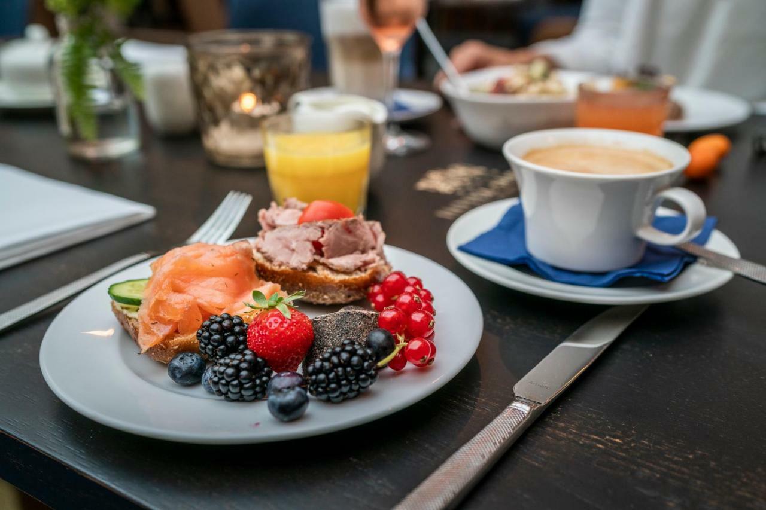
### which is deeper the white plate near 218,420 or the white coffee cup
white coffee cup

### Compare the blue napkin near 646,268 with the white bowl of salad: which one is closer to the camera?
blue napkin

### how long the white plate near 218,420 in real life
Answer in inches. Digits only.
7.9

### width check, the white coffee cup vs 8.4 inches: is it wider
no

